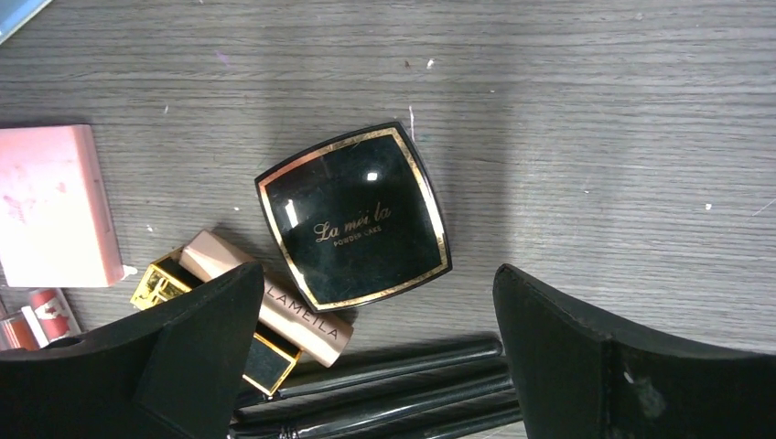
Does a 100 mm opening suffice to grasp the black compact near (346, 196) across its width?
Yes

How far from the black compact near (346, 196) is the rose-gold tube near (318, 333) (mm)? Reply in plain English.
The distance of the rose-gold tube near (318, 333) from the black compact near (346, 196) is about 61 mm.

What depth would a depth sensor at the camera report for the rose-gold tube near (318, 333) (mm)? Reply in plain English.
Measured from the camera, the rose-gold tube near (318, 333) is 169 mm away.

